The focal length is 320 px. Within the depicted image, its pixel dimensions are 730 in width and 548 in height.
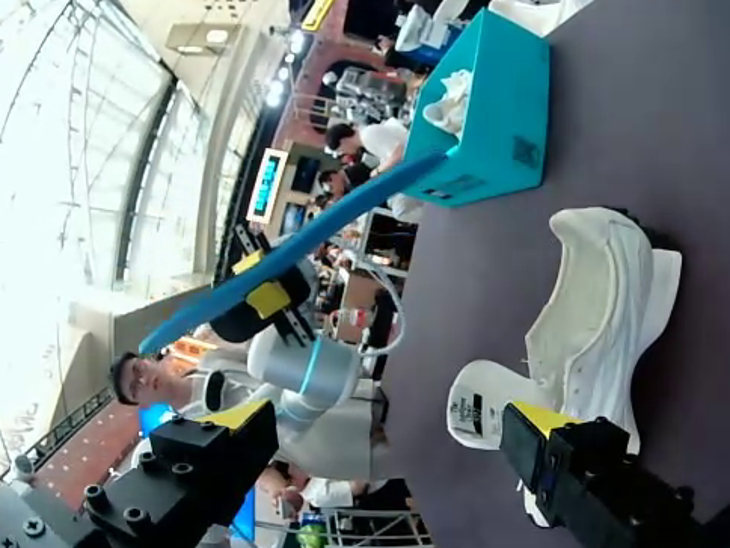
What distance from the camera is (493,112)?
1.236 feet

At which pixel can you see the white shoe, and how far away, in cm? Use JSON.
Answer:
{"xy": [602, 298], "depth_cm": 19.4}

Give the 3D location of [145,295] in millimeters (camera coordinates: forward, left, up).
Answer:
(5571, 4681, -377)

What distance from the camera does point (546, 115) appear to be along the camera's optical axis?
1.277 ft

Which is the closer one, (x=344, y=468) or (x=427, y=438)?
(x=427, y=438)

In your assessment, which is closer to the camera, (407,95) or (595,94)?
(595,94)

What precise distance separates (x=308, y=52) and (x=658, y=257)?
7515mm

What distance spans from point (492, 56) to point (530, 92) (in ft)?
0.26

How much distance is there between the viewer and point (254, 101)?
638.9 cm

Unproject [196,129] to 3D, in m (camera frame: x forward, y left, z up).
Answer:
(5.783, 3.750, 3.207)

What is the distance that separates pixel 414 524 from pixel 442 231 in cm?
211.8

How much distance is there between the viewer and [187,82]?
5261 millimetres

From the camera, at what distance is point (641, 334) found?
0.571ft

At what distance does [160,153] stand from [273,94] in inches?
113.82

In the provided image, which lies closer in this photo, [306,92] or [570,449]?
[570,449]

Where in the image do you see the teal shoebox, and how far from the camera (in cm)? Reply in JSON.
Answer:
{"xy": [489, 115], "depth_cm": 37.6}

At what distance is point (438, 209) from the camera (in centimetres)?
83.4

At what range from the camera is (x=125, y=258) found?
16.351 feet

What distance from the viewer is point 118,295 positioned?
469.2 centimetres
